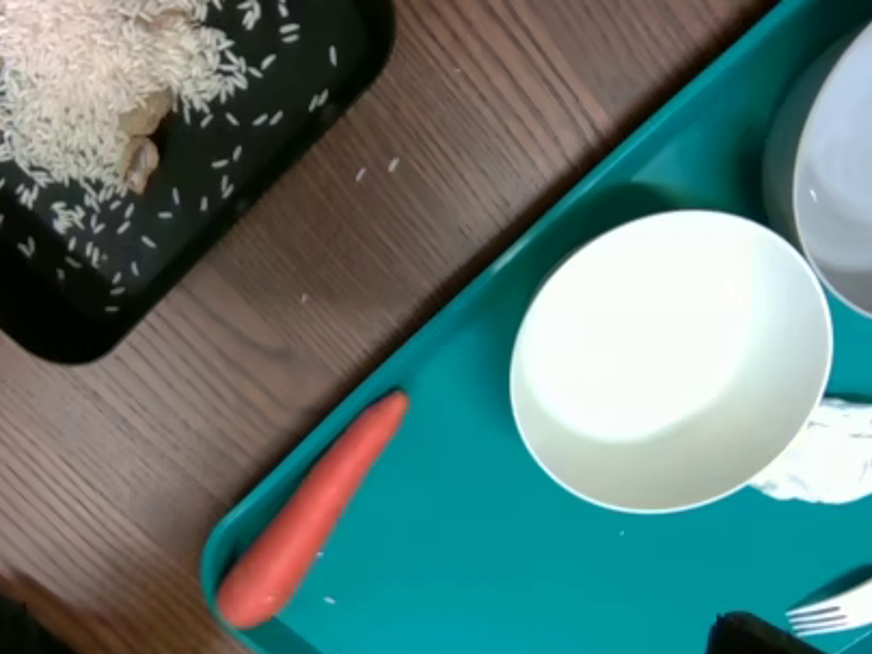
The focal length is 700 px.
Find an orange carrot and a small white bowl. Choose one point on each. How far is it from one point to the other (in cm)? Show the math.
Orange carrot: at (264, 581), depth ≈ 31.6 cm
Small white bowl: at (670, 359), depth ≈ 30.1 cm
Gap across the image ≈ 20.3 cm
Depth gap = 31.6 - 30.1 = 1.5 cm
Distance = √(gap across the image² + depth gap²) = √(20.3² + 1.5²) = 20.4 cm
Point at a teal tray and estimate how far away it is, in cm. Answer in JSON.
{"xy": [497, 644], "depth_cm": 36.3}
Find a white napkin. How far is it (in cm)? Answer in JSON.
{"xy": [868, 450], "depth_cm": 30.9}
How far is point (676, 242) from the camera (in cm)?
27.3
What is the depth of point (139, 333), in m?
0.31
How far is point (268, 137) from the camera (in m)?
0.28
